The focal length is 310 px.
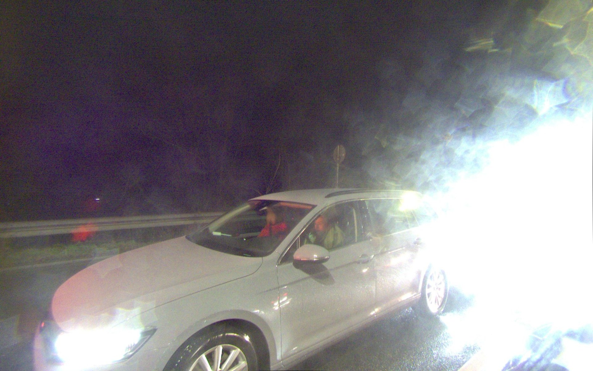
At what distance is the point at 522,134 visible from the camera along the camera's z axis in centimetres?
3561

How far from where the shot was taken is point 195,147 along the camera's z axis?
59.1 feet

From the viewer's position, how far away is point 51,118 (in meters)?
21.3

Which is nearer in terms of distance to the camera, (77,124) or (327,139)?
(77,124)

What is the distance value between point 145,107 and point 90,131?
258 centimetres

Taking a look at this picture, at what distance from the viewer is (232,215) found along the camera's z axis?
350 centimetres

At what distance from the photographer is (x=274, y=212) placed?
344 cm

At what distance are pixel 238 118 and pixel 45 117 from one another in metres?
14.7

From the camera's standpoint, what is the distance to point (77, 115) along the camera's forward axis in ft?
42.4

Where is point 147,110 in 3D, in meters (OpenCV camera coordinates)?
(-6.32, -2.98, 13.36)

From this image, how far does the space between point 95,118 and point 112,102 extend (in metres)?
1.00

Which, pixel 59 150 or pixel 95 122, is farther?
pixel 59 150

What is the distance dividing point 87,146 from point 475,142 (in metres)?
32.2

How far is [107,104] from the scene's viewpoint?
44.1 ft

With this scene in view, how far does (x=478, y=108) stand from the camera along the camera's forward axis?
45.5 meters

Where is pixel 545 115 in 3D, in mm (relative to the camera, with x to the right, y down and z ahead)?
(28584, -7228, 34605)

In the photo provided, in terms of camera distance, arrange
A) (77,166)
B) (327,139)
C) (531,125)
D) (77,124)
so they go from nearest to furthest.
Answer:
1. (77,124)
2. (327,139)
3. (531,125)
4. (77,166)

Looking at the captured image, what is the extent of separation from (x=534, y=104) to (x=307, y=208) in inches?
2053

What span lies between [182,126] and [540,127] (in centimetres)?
3804

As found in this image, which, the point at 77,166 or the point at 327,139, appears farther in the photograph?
the point at 77,166

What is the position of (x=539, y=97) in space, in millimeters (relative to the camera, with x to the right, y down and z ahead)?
(33999, -11135, 42185)

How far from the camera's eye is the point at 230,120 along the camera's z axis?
16.8 metres

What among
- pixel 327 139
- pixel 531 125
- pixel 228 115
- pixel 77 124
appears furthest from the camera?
pixel 531 125
